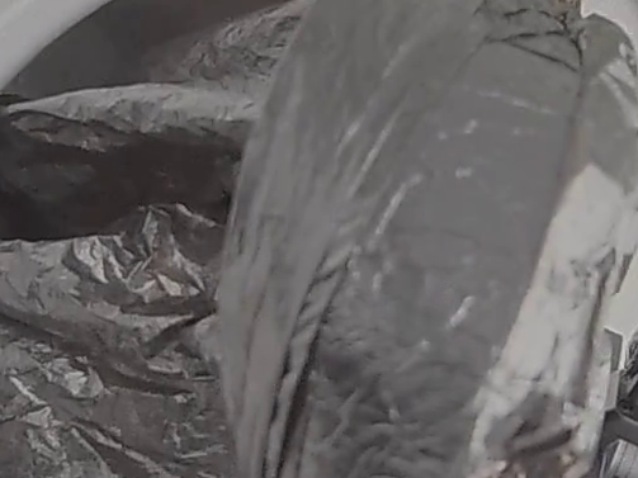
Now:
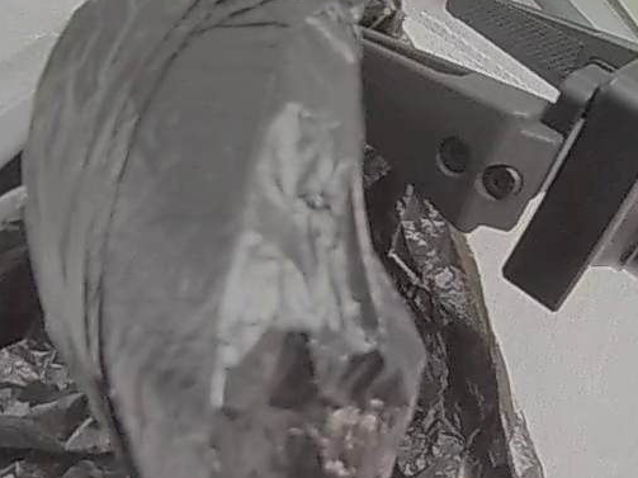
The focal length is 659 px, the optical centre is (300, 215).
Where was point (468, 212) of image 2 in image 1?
moved
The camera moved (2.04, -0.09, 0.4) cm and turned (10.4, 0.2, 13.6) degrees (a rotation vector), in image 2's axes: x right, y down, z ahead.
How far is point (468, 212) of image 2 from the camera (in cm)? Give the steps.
Same point in image 1: it moved, so can't triangulate
Depth by eye ≈ 12.0 cm
